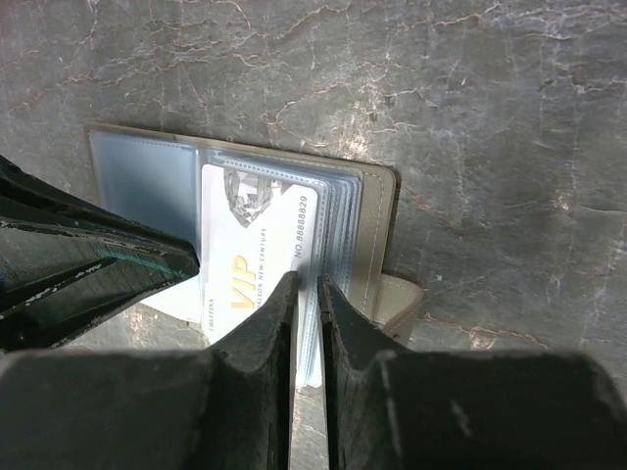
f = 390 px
Moving straight along its axis, the tool tip reaches the level of the card at (258, 219) after 2.3 cm.
The left-right offset of the card at (258, 219) with respect to the end effector is 1.9 cm to the left.
